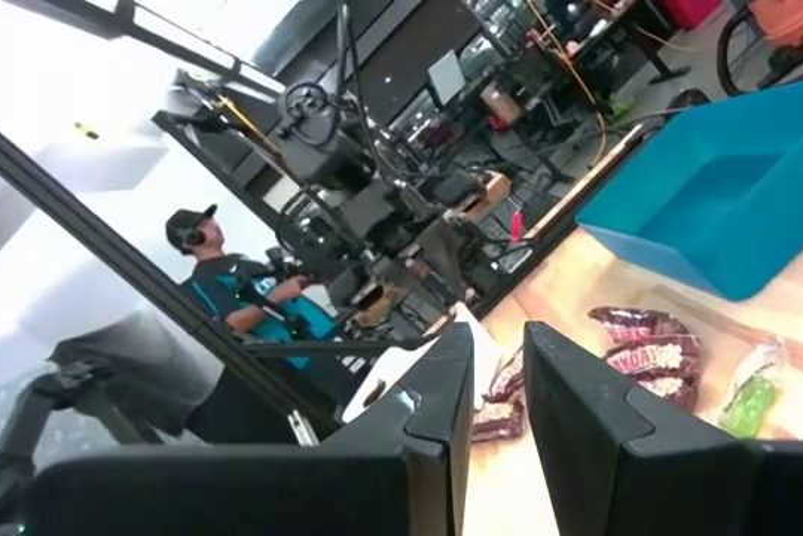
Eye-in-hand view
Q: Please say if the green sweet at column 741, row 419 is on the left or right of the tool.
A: That's right.
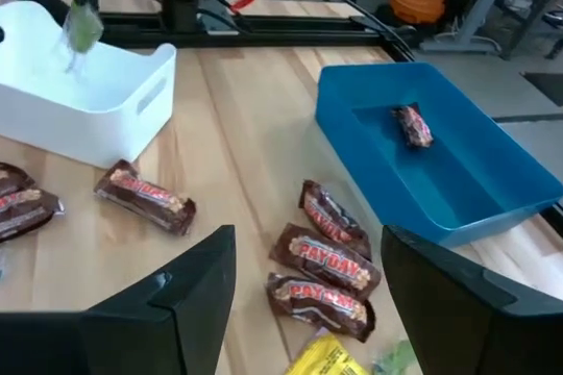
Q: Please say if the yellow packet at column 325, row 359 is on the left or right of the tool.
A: That's right.
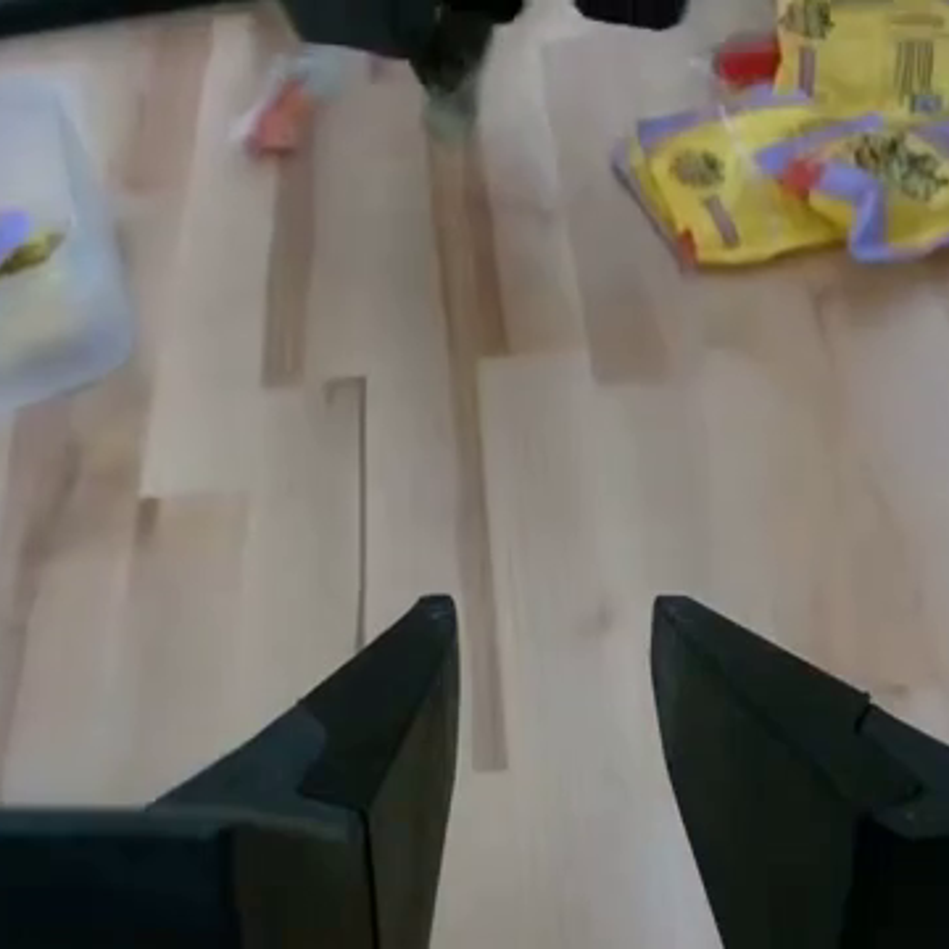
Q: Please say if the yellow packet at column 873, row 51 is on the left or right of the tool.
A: That's right.
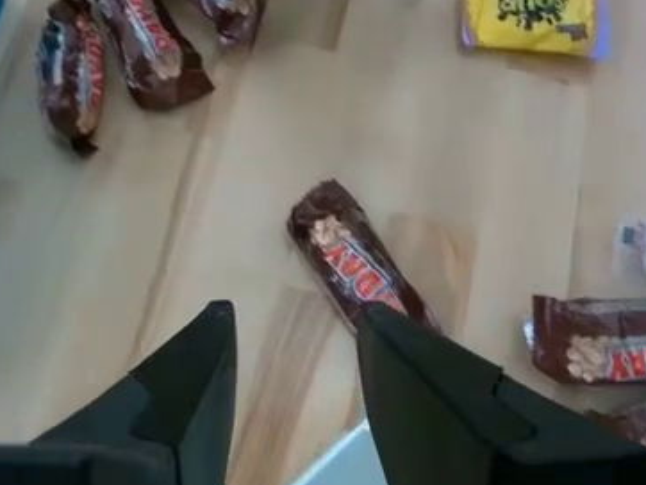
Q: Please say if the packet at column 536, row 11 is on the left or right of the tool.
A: That's right.
